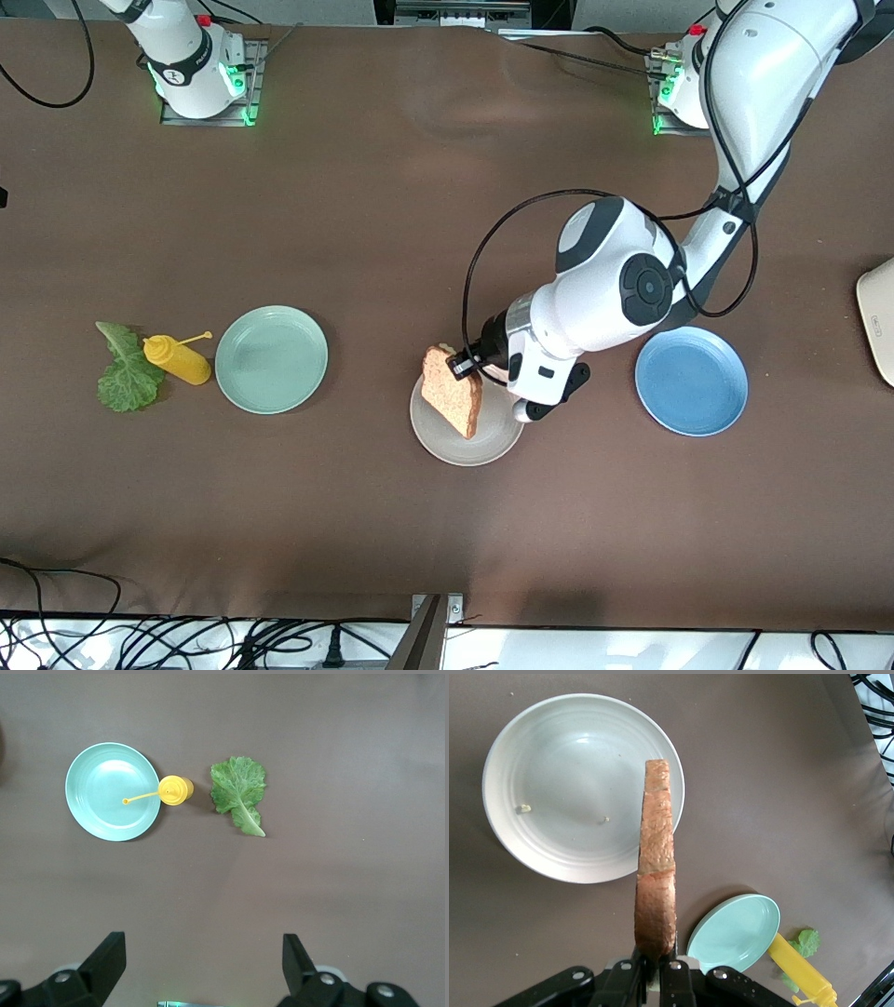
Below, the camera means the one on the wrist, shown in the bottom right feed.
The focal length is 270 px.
The depth of the bare plate @ (x=553, y=792) is 279 millimetres.
The distance between the camera and the slice @ (x=656, y=862) comes out to 133 millimetres.
The slice @ (x=656, y=862) measures 17 millimetres across.
